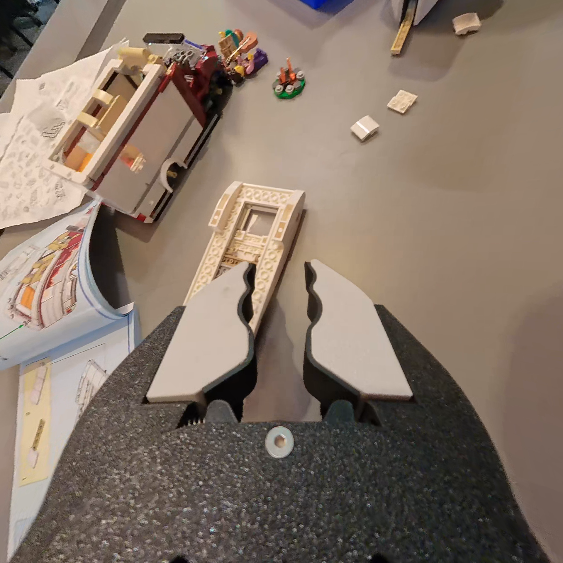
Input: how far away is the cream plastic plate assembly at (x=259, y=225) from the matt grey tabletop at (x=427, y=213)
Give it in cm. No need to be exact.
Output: Straight line: 13 centimetres.
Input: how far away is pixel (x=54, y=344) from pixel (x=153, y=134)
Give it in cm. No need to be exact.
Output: Straight line: 20 centimetres.
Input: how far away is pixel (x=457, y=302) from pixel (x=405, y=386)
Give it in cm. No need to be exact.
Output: Straight line: 12 centimetres.
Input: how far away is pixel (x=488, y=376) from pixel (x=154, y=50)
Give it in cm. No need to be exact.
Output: Straight line: 38 centimetres.
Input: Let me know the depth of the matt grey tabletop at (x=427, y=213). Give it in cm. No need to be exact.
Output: The matt grey tabletop at (x=427, y=213) sits about 17 centimetres away.
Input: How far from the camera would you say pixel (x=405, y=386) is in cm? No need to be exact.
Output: Estimated at 6 centimetres.
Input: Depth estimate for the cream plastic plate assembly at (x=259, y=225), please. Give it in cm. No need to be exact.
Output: The camera is 20 centimetres from the cream plastic plate assembly at (x=259, y=225).
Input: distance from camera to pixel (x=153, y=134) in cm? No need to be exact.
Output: Somewhere near 20 centimetres.
